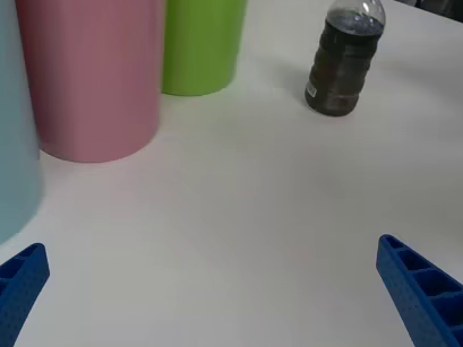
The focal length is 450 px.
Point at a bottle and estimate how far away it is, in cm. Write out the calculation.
Position in the image: (351, 32)
Edge pixels: (319, 45), (370, 59)
Size in the image = √((370 − 319)² + (59 − 45)²) = 53 px
Physical size ≈ 6.0 cm
Distance = focal length × physical size ÷ size in the image = 450 × 6.0 ÷ 53 = 50.9 cm
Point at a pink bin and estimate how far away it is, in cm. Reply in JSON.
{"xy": [91, 0], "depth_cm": 32.9}
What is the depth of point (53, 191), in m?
0.398
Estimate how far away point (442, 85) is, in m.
0.655
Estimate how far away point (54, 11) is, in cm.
33.1
